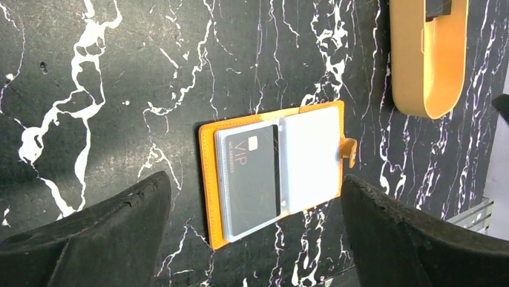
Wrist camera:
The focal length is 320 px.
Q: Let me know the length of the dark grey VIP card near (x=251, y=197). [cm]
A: 8.6 centimetres
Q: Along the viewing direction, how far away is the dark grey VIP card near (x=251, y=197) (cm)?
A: 26.8 centimetres
